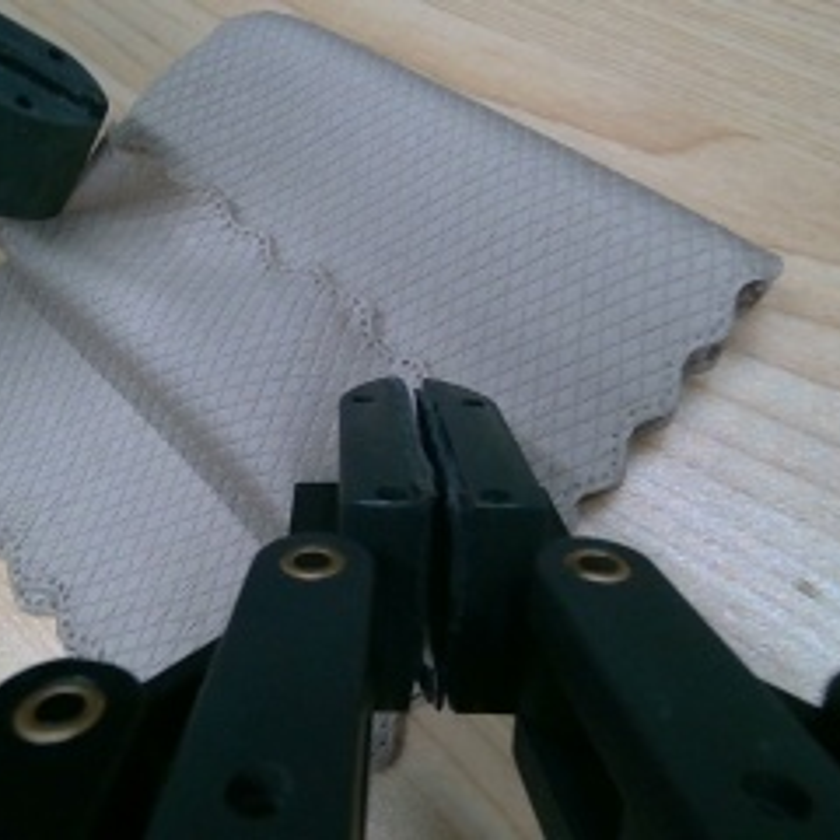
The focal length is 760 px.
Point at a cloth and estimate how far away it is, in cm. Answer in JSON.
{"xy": [320, 236], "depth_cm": 13.9}
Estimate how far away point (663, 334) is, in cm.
10.4
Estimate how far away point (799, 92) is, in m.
0.146
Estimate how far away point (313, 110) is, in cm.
15.2
